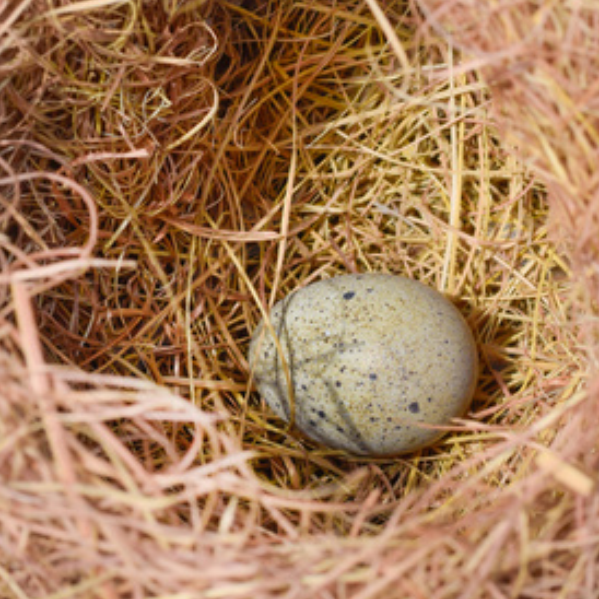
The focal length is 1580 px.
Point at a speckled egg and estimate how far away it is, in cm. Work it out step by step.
Pixel: (366, 361)
Endpoints: (252, 353), (477, 372)
Apparent size = √((477 − 252)² + (372 − 353)²) = 226 px
Actual size ≈ 3.1 cm
Depth = focal length × actual size / apparent size = 1580 × 3.1 / 226 = 21.7 cm
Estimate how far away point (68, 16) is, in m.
0.205
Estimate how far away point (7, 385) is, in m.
0.185
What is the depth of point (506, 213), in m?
0.227
